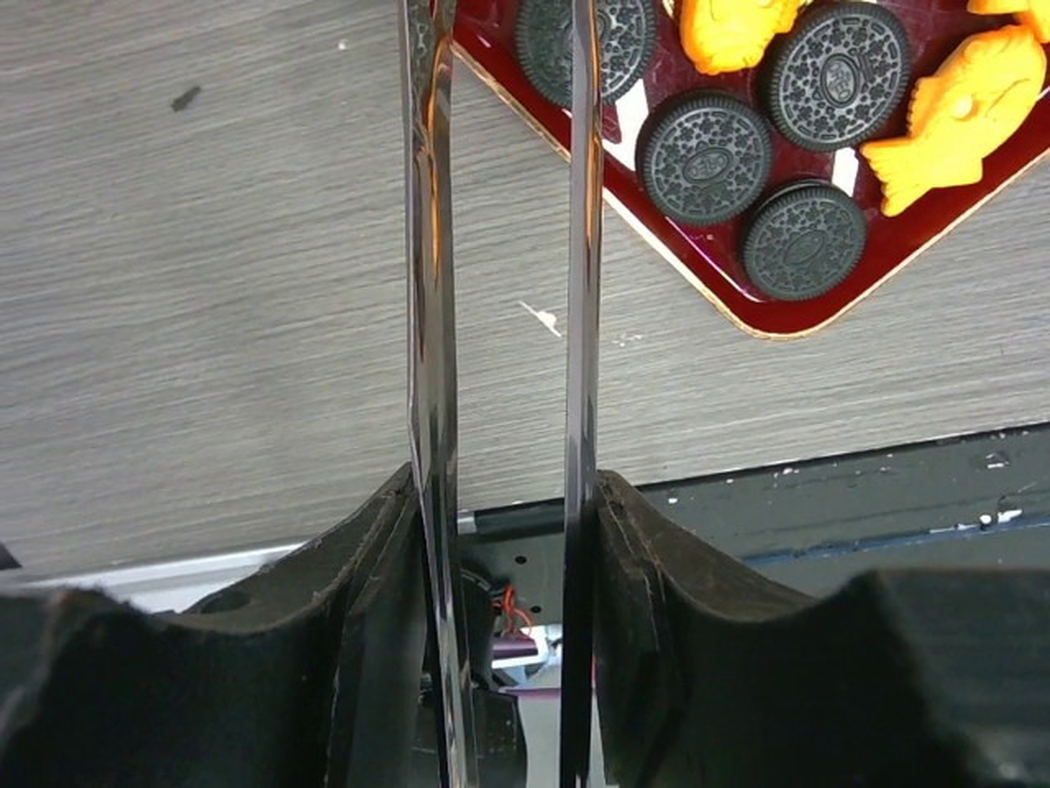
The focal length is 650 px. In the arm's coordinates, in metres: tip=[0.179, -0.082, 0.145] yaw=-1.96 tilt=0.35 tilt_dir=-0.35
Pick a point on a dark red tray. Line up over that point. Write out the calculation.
Dark red tray: at (701, 253)
Spot straight below the gripper: (519, 276)
Gap right in the image ≈ 0.069 m
Gap up in the image ≈ 0.015 m
Image right, in the arm's axes = (cos(yaw), sin(yaw)) = (cos(-1.96), sin(-1.96)) = (-0.379, -0.925)
Image up, in the arm's axes = (-sin(yaw), cos(yaw)) = (0.925, -0.379)
Move = gap right · image right + gap up · image up = 0.069 · (-0.379, -0.925) + 0.015 · (0.925, -0.379) = (-0.012, -0.070) m
Goal = tip + move = (0.179, -0.082) + (-0.012, -0.070) = (0.167, -0.152) m
Length of the move = √((-0.012)² + (-0.070)²) = 0.071 m
Lined up before the move (within 0.02 m)? 0.071 ≥ 0.02, so no
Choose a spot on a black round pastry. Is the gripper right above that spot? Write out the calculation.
Black round pastry: at (844, 61)
Spot straight below the gripper: (519, 276)
Gap right in the image ≈ 0.106 m
Gap up in the image ≈ 0.081 m
Image right, in the arm's axes = (cos(yaw), sin(yaw)) = (cos(-1.96), sin(-1.96)) = (-0.379, -0.925)
Image up, in the arm's axes = (-sin(yaw), cos(yaw)) = (0.925, -0.379)
Move = gap right · image right + gap up · image up = 0.106 · (-0.379, -0.925) + 0.081 · (0.925, -0.379) = (0.035, -0.129) m
Goal = tip + move = (0.179, -0.082) + (0.035, -0.129) = (0.214, -0.211) m
Length of the move = √(0.035² + (-0.129)²) = 0.134 m
Lined up (within 0.02 m)? 0.134 ≥ 0.02, so no
